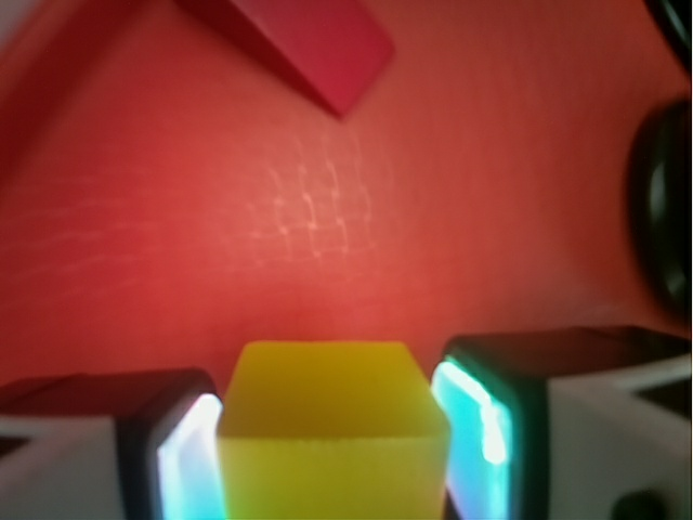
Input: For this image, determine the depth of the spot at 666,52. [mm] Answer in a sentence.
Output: Looking through the camera, the spot at 666,52 is about 116 mm away.
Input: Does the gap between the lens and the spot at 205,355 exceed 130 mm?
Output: no
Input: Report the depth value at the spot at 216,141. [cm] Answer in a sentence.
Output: The camera is separated from the spot at 216,141 by 9.6 cm.
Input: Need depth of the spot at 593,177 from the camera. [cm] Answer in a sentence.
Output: The spot at 593,177 is at a depth of 11.0 cm.
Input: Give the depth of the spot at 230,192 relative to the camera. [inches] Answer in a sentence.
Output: The estimated depth of the spot at 230,192 from the camera is 3.8 in.
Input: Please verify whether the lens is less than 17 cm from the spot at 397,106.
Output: yes
